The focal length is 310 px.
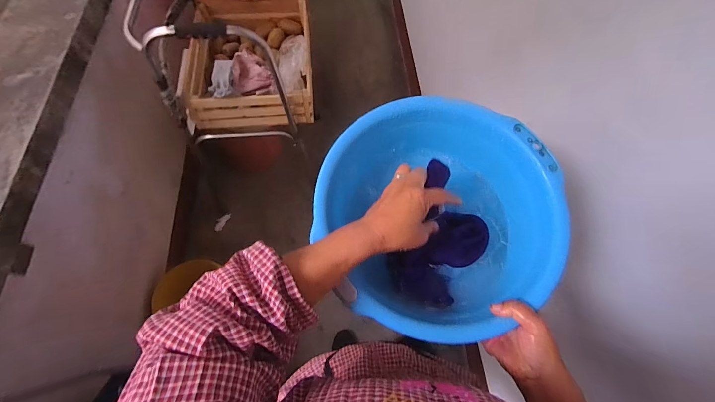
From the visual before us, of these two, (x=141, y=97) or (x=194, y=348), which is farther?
(x=141, y=97)

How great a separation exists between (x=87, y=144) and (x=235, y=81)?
432mm

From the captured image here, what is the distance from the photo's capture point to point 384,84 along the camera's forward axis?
1795 millimetres

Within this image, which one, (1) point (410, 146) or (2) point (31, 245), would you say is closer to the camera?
(1) point (410, 146)

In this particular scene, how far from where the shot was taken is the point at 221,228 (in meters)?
1.442

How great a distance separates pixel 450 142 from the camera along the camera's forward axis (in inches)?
20.76

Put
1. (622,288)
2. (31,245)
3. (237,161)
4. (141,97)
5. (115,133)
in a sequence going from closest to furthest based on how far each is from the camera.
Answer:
(622,288)
(31,245)
(115,133)
(141,97)
(237,161)

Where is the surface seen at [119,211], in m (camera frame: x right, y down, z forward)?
(-0.733, 0.031, 0.969)

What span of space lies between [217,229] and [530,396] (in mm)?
1370

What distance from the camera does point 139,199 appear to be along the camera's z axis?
3.468 feet

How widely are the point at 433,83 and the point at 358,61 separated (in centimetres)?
64.8

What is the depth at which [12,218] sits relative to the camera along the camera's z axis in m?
0.590

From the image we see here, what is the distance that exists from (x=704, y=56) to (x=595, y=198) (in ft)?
0.859

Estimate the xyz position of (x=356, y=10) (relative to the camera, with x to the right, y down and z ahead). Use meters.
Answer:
(-0.008, -1.176, 1.934)

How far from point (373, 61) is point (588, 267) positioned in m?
1.626

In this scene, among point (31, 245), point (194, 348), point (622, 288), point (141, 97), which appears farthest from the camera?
point (141, 97)

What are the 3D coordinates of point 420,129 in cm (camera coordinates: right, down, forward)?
(10.2, -11.6, 50.7)

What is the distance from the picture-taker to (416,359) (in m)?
0.499

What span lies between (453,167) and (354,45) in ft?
5.524

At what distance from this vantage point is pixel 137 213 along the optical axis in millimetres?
1046

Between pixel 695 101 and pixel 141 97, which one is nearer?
pixel 695 101

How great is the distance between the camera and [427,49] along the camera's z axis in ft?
4.790

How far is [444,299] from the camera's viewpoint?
1.477ft
